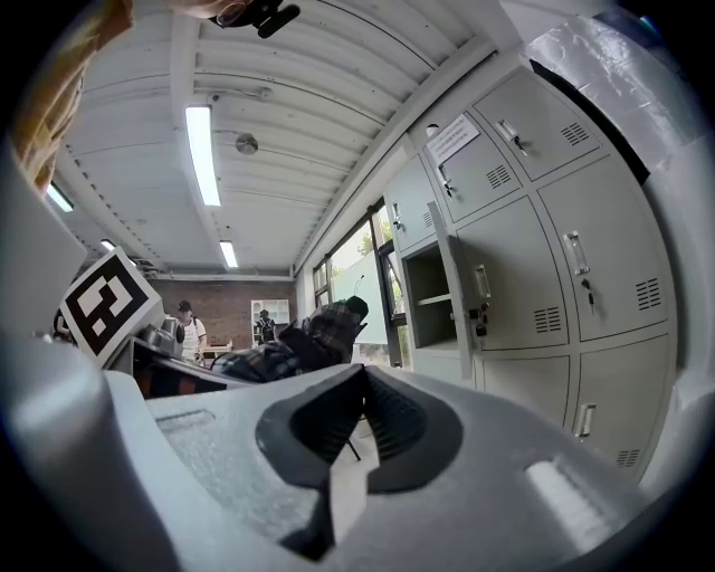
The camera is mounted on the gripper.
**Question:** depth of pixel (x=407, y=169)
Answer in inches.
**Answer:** Approx. 29.4 in

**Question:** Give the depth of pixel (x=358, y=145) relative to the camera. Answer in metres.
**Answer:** Approx. 1.635 m

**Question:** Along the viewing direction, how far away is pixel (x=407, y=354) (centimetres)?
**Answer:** Approx. 185.6 cm

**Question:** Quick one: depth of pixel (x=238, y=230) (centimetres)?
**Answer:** Approx. 273.0 cm

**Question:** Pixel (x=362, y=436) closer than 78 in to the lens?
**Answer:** Yes

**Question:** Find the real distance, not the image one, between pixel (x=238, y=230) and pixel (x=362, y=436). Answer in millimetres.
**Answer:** Approx. 3683 mm

